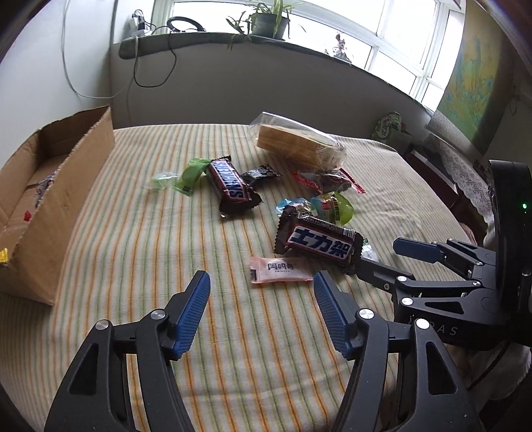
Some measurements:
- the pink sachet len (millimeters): 49
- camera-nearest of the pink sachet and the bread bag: pink sachet
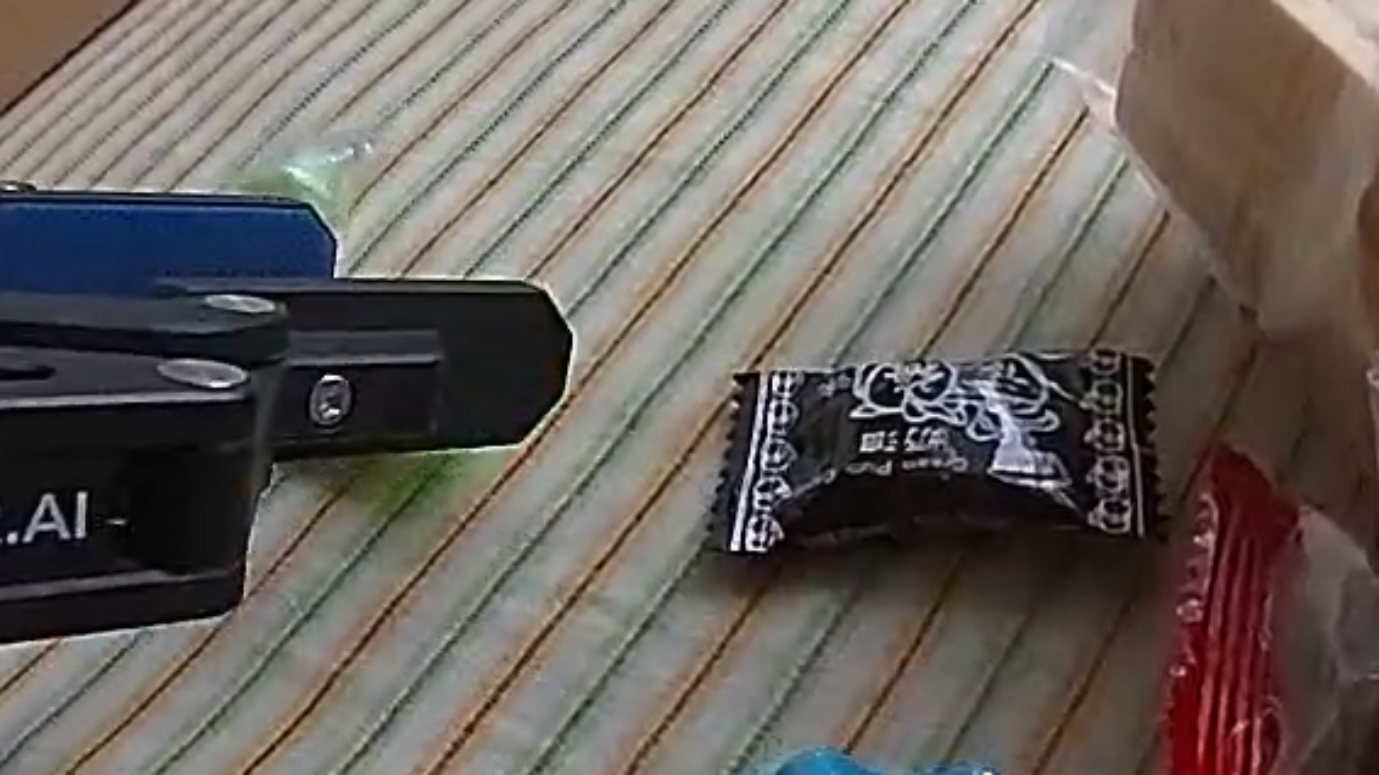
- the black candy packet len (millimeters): 50
